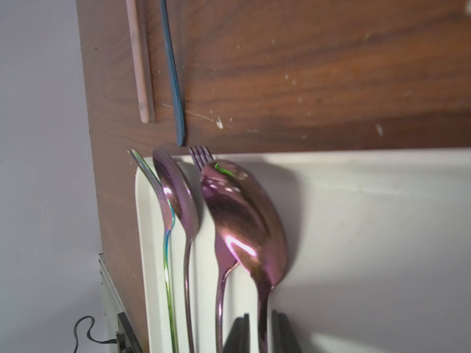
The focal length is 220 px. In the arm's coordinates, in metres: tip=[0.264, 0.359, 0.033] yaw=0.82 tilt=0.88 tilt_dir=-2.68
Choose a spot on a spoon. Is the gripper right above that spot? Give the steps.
Spoon: at (246, 221)
Going straight down, the gripper lands at: (258, 324)
Gap right in the image ≈ 0.001 m
Gap up in the image ≈ 0.045 m
Image right, in the arm's axes = (cos(yaw), sin(yaw)) = (cos(0.82), sin(0.82)) = (0.682, 0.731)
Image up, in the arm's axes = (-sin(yaw), cos(yaw)) = (-0.731, 0.682)
Move = gap right × image right + gap up × image up = 0.001 × (0.682, 0.731) + 0.045 × (-0.731, 0.682) = (-0.032, 0.031) m
Goal = tip + move = (0.264, 0.359) + (-0.032, 0.031) = (0.232, 0.390) m
Length of the move = √((-0.032)² + 0.031²) = 0.045 m
Lined up (within 0.02 m)? 0.045 ≥ 0.02, so no
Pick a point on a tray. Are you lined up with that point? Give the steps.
Tray: at (409, 241)
Going straight down, the gripper lands at: (258, 324)
Gap right in the image ≈ 0.048 m
Gap up in the image ≈ 0.047 m
Image right, in the arm's axes = (cos(yaw), sin(yaw)) = (cos(0.82), sin(0.82)) = (0.682, 0.731)
Image up, in the arm's axes = (-sin(yaw), cos(yaw)) = (-0.731, 0.682)
Move = gap right × image right + gap up × image up = 0.048 × (0.682, 0.731) + 0.047 × (-0.731, 0.682) = (-0.002, 0.067) m
Goal = tip + move = (0.264, 0.359) + (-0.002, 0.067) = (0.262, 0.426) m
Length of the move = √((-0.002)² + 0.067²) = 0.067 m
Lined up (within 0.02 m)? 0.067 ≥ 0.02, so no
